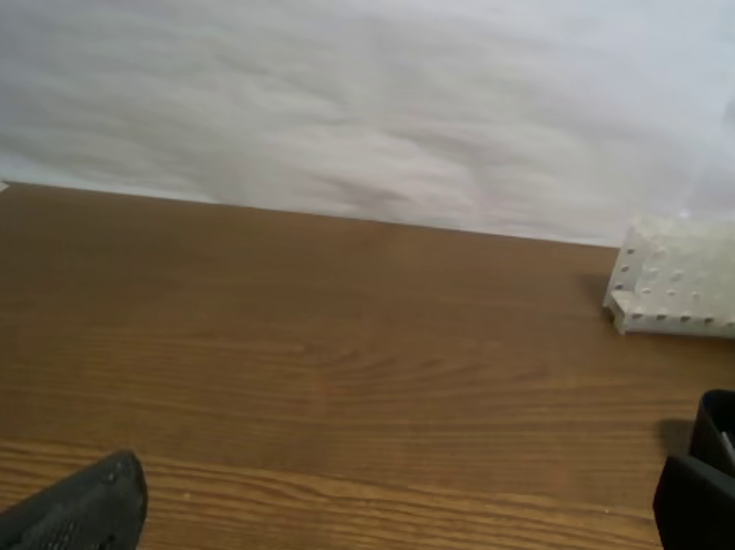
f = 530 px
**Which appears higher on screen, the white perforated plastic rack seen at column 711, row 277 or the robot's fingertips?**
the white perforated plastic rack seen at column 711, row 277

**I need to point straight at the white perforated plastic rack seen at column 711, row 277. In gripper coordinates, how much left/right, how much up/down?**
25.6 centimetres to the right and 11.0 centimetres down

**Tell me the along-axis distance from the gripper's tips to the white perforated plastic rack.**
roughly 33.8 centimetres

